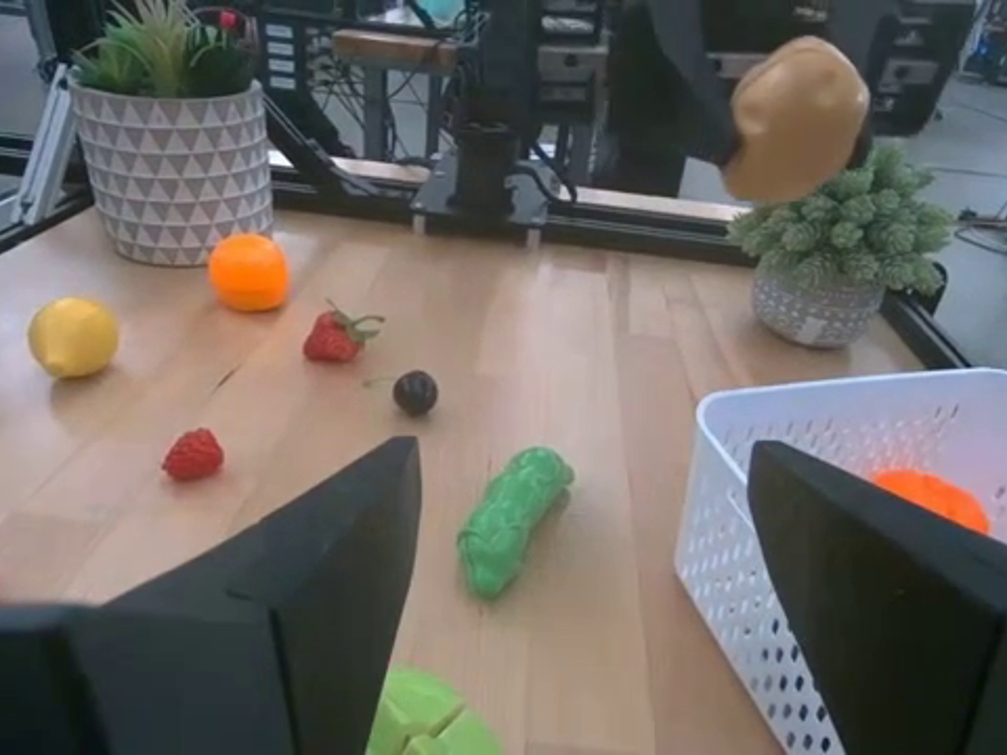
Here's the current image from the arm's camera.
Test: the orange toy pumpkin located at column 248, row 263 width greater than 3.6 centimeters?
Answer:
Yes
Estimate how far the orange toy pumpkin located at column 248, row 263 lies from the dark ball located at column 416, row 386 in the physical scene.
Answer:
16.4 centimeters
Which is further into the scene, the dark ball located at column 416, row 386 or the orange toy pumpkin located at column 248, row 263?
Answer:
The orange toy pumpkin
